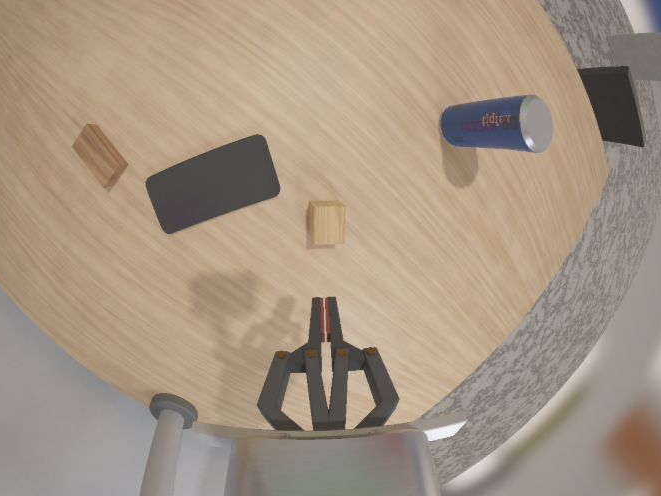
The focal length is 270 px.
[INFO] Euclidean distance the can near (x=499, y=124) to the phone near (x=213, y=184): 284 millimetres
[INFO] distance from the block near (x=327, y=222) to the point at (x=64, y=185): 340 millimetres
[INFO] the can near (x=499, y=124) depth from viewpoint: 189 millimetres
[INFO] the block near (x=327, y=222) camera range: 263 millimetres
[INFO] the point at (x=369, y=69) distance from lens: 247 millimetres
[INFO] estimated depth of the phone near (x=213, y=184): 251 millimetres
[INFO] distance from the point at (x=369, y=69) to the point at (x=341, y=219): 172 millimetres
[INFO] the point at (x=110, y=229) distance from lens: 245 millimetres
